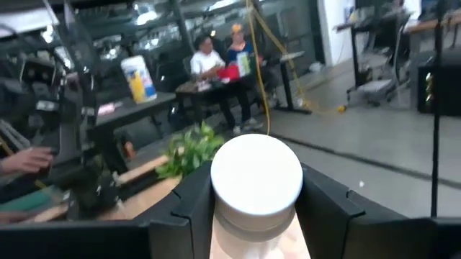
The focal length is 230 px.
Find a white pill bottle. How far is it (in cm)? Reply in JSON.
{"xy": [256, 188], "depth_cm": 7.6}
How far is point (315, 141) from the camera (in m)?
2.558
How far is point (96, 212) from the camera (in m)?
0.584
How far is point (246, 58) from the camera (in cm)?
278.2
